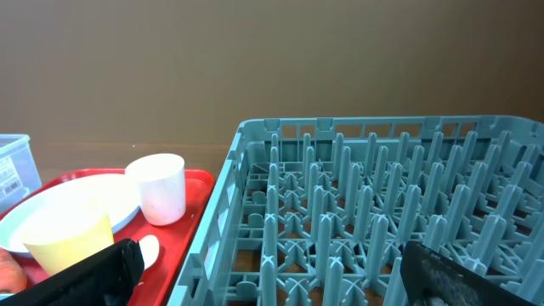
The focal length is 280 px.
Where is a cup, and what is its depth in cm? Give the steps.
Pixel: (157, 170)
Endpoints: (154, 155), (157, 224)
Span in pixels = √((157 - 154)² + (224 - 155)²) = 69 px
Physical span ≈ 9.7 cm
Depth = focal length · physical span / span in pixels = 280 · 9.7 / 69 = 39.4 cm
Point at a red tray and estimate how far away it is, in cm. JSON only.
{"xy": [174, 235], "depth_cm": 36.6}
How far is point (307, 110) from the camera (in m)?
0.61
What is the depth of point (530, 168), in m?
0.40
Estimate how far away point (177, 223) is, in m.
0.39
